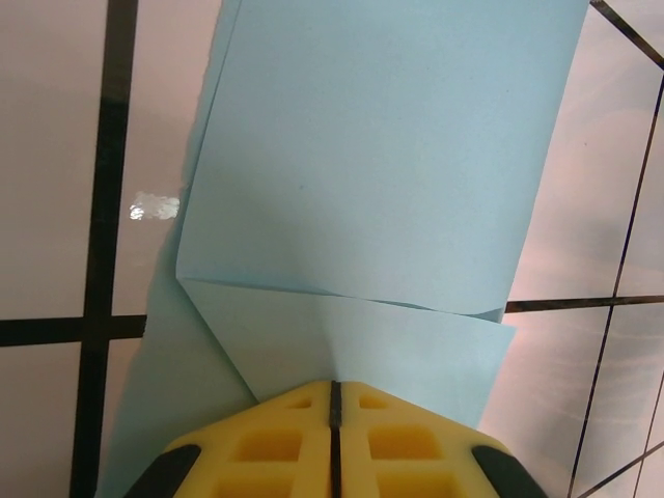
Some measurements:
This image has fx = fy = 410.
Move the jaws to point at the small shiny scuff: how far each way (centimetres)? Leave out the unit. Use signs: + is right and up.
[-3.1, 4.9]
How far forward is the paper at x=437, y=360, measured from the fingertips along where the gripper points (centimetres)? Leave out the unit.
2.0
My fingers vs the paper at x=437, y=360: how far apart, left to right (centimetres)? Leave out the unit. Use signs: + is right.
2.8
